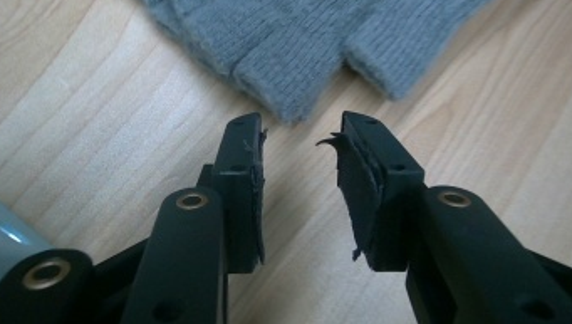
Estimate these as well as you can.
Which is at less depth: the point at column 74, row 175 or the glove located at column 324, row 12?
Looks like the point at column 74, row 175.
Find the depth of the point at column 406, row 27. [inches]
The camera is 5.4 inches from the point at column 406, row 27.
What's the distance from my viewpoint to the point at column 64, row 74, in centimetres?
The point at column 64, row 74 sits about 12.6 centimetres away.
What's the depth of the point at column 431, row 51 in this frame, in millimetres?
Approximately 137 millimetres.
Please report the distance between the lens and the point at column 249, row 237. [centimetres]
Maybe 8.2 centimetres.
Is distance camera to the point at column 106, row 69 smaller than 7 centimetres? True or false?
False
